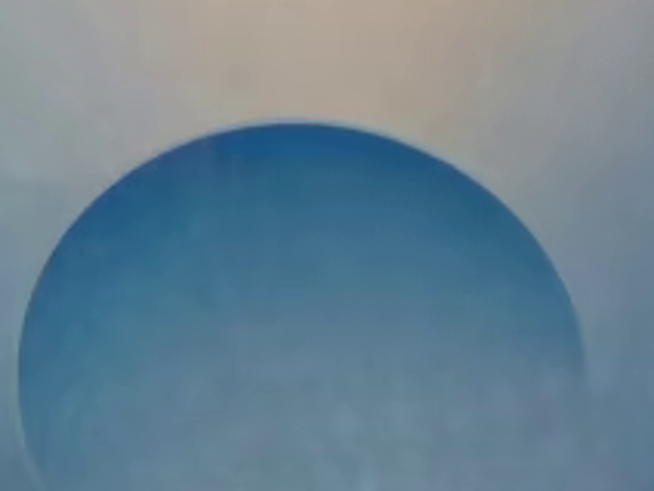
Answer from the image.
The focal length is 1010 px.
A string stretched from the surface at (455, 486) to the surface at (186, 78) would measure 4.0 cm.
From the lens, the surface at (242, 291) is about 8.0 cm away.
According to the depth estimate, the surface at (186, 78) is 7.6 cm from the camera.
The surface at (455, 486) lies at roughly 8.4 cm from the camera.
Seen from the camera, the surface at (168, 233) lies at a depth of 7.9 cm.
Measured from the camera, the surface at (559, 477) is 8.4 cm away.
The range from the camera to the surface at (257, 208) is 7.8 cm.
